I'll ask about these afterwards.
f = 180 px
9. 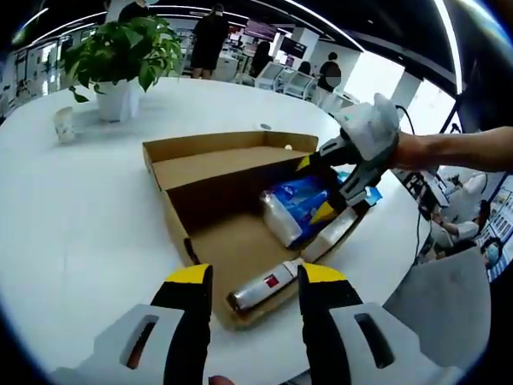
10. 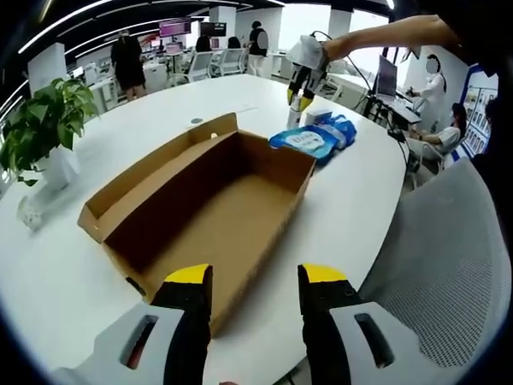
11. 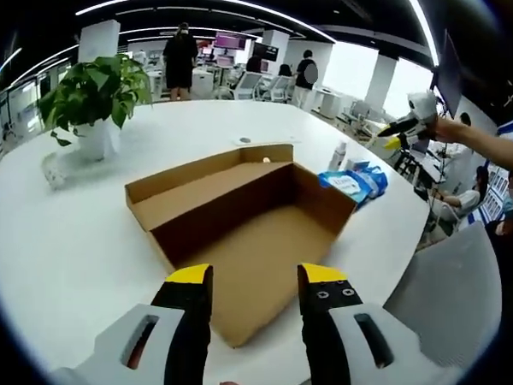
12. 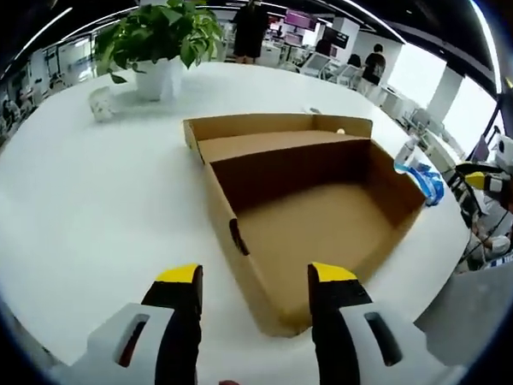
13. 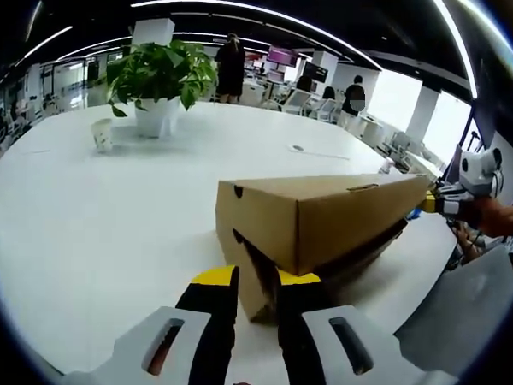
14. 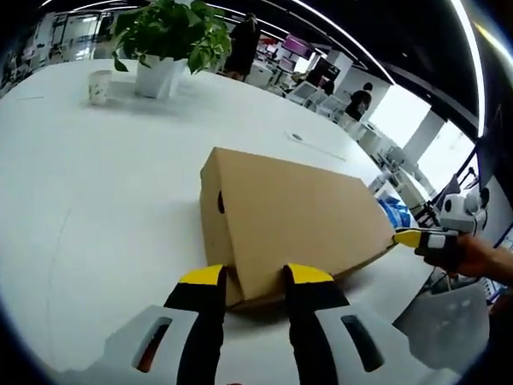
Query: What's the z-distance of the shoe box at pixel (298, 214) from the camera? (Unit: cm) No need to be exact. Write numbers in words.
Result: sixteen centimetres
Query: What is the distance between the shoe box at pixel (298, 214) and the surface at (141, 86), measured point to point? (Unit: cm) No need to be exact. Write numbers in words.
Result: fifty-two centimetres
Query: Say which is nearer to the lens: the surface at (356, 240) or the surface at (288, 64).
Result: the surface at (356, 240)
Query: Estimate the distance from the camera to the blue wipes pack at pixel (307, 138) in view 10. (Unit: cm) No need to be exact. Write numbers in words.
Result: forty-three centimetres
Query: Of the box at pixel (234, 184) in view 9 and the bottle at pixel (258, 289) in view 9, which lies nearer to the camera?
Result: the bottle
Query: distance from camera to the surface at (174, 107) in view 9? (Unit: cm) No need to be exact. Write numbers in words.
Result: fifty-one centimetres
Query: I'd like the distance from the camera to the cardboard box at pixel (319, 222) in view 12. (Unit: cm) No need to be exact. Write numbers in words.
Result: twenty-five centimetres
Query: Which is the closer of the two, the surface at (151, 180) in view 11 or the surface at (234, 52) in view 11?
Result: the surface at (151, 180) in view 11
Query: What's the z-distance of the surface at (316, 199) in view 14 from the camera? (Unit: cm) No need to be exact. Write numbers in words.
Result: nineteen centimetres
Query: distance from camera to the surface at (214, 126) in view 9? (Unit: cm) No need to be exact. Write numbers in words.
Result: forty-eight centimetres
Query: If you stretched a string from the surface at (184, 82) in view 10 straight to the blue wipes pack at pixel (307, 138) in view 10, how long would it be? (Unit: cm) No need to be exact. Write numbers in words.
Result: two hundred fifty-three centimetres
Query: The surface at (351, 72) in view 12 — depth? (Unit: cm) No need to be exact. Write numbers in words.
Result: two hundred forty-two centimetres
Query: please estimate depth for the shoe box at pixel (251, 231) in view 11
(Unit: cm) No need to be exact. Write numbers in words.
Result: thirty-two centimetres
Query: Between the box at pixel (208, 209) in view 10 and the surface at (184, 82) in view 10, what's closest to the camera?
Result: the box at pixel (208, 209) in view 10
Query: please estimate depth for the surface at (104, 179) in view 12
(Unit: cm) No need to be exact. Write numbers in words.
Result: twenty-two centimetres
